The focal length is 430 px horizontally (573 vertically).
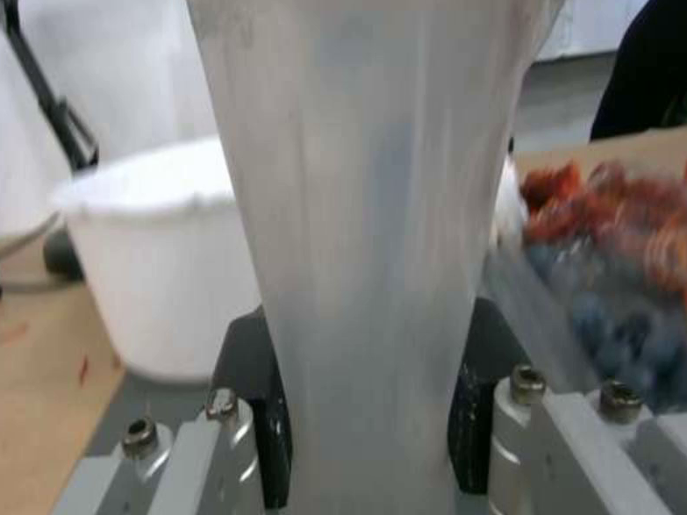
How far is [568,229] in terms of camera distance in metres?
0.371

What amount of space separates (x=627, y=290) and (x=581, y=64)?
9.716 feet

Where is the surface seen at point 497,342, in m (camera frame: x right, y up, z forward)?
(0.033, -0.014, 0.093)

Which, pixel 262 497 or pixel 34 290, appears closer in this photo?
pixel 262 497

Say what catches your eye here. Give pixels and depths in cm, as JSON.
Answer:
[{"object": "cup", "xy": [364, 218], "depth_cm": 6.8}]

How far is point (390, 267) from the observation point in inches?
2.81

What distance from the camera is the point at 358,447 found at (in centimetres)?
8.7

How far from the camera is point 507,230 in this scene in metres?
0.345

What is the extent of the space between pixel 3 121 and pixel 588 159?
0.846 meters

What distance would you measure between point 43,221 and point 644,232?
0.742 meters

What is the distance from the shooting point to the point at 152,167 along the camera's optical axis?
1.202 feet

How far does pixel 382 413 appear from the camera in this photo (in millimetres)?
84

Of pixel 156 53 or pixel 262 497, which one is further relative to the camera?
pixel 156 53

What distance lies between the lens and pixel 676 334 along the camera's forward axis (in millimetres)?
205

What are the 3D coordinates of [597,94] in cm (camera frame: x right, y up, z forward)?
(162.9, 78.5, 283.7)

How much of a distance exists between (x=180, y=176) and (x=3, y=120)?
408 millimetres

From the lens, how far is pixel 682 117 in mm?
1584

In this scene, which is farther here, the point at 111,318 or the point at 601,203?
the point at 601,203
